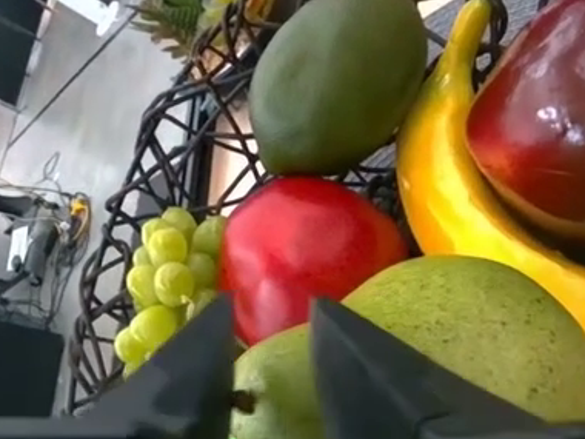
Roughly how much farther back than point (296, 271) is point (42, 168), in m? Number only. 3.440
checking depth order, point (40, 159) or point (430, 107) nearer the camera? point (430, 107)
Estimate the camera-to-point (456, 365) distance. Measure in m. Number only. 0.112
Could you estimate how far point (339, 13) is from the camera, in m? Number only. 0.187
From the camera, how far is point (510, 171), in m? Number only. 0.147
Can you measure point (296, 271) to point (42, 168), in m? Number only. 3.961
